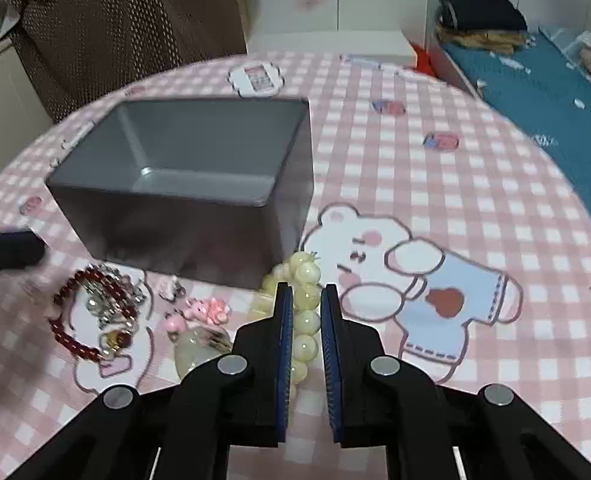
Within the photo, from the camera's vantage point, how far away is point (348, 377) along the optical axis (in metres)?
0.08

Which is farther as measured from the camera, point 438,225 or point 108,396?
point 438,225

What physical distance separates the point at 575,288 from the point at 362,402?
0.19 m

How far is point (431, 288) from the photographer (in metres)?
0.19

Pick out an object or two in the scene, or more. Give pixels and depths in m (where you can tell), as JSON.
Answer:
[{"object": "pale yellow bead bracelet", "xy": [302, 292]}, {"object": "dark red bead bracelet", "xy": [80, 322]}, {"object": "brown dotted cloth", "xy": [122, 11], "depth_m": 0.622}, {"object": "pink checked cloth", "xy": [481, 184], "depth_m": 0.243}, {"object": "grey metal box", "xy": [188, 184]}]

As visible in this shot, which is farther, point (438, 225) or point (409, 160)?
point (409, 160)

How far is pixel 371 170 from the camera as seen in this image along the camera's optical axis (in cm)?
26.2

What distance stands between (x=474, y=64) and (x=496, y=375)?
44.60 inches

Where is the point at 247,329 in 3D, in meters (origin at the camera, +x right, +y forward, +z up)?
(-0.013, 0.099, -0.025)

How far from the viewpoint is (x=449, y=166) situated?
10.19 inches

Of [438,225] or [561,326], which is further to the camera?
[438,225]

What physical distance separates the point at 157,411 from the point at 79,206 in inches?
6.11

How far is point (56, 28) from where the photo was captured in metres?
0.66

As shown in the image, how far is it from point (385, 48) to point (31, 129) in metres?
1.20

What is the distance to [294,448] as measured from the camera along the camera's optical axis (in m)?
0.15

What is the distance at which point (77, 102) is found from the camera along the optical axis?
0.84 meters

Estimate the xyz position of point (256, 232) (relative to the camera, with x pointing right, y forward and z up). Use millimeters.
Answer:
(-18, 164, 3)

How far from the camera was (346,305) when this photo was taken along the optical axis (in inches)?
7.61
